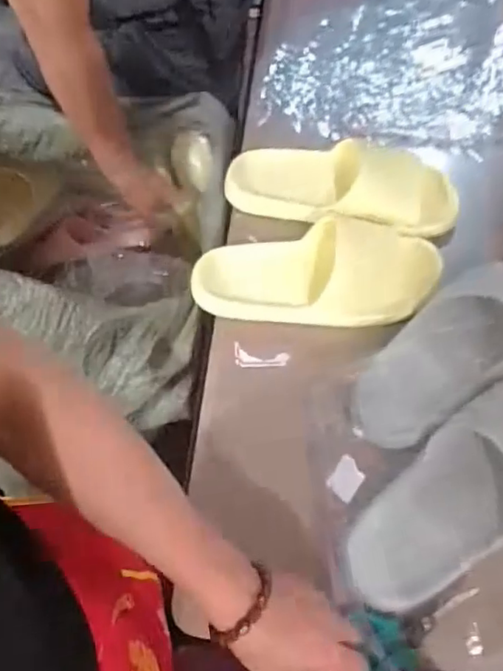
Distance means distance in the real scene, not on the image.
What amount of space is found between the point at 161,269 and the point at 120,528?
1.699 feet

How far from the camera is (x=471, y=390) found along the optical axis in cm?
52.4

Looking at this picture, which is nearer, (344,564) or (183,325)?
(344,564)

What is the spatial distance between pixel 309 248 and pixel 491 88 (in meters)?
0.336

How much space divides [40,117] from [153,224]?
0.210 metres

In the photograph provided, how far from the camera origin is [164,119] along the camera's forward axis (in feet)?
2.576

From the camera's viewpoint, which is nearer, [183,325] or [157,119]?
[183,325]

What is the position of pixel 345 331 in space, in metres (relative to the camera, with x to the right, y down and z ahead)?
(0.095, -0.003, 0.592)

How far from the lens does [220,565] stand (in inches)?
14.10

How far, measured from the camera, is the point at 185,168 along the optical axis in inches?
32.89

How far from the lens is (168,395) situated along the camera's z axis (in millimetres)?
710

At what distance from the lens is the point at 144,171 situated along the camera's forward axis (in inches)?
33.29

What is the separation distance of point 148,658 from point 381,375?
31.0 cm

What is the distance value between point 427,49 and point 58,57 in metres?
0.453

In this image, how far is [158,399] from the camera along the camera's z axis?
0.708 m

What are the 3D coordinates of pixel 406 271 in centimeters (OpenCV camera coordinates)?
(15.3, -6.2, 58.8)

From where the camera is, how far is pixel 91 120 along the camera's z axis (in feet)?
2.548

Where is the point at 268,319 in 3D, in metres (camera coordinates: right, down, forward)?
(0.016, -0.016, 0.595)

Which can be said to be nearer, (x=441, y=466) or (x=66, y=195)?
(x=441, y=466)

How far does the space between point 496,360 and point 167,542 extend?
33.0 cm

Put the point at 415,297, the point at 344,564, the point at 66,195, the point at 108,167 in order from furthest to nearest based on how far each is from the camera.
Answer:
the point at 66,195
the point at 108,167
the point at 415,297
the point at 344,564

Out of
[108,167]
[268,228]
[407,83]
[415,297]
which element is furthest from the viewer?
[108,167]

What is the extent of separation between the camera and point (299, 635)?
14.34 inches
